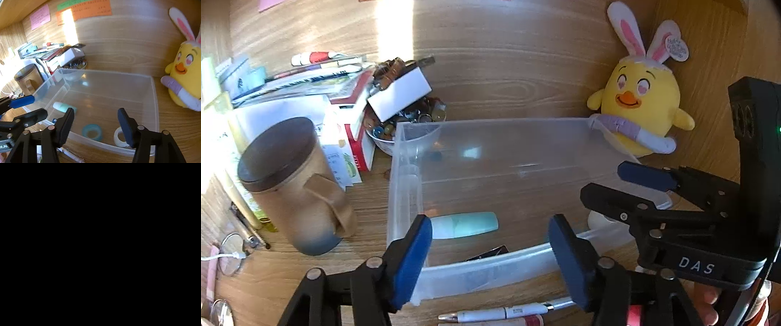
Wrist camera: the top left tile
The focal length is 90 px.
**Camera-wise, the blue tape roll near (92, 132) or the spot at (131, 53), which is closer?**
the blue tape roll near (92, 132)

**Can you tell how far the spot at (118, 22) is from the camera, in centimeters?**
approximately 23.2 cm

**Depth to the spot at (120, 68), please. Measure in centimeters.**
approximately 32.7 cm

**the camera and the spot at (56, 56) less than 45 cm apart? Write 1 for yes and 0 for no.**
1

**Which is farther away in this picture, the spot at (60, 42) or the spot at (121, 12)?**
the spot at (60, 42)

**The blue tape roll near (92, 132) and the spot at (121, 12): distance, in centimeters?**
approximately 32.7 cm

